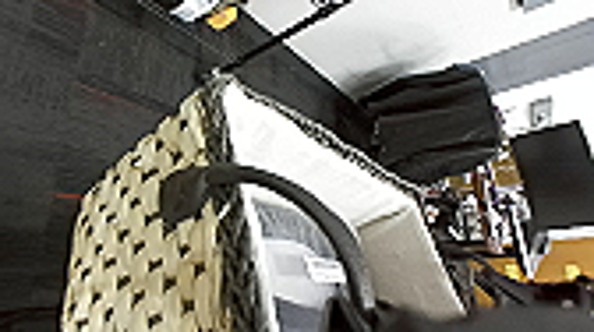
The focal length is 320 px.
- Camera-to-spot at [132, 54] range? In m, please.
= 1.07
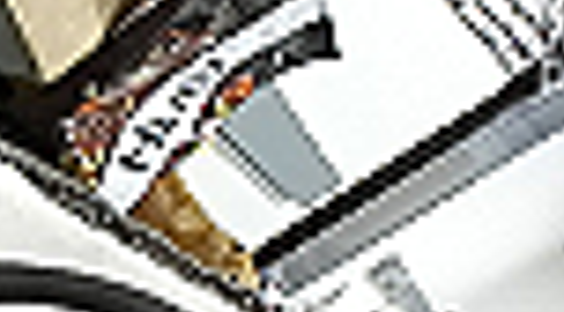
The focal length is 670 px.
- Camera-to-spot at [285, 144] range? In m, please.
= 1.28
